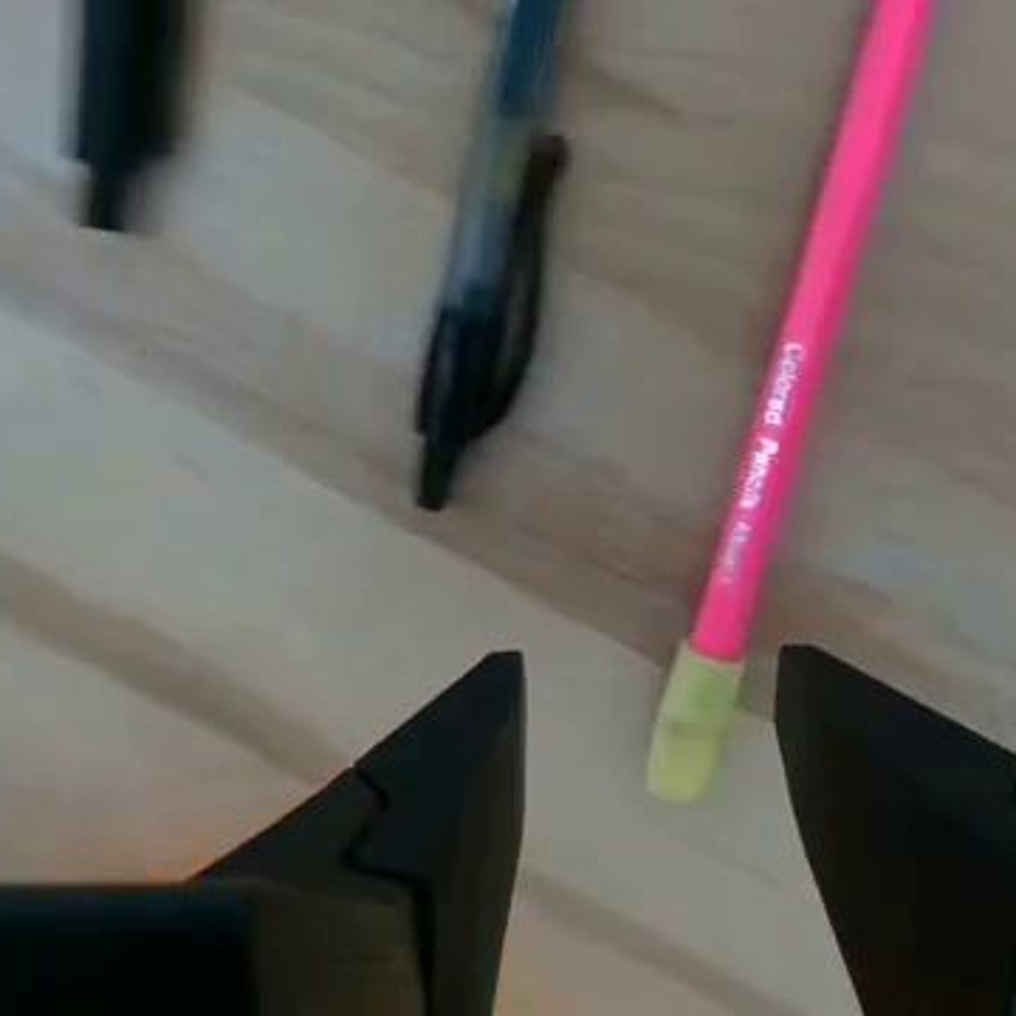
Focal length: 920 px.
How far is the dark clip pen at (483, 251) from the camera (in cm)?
13.4
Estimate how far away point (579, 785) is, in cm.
14.9
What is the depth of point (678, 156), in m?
0.129
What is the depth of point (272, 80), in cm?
13.2
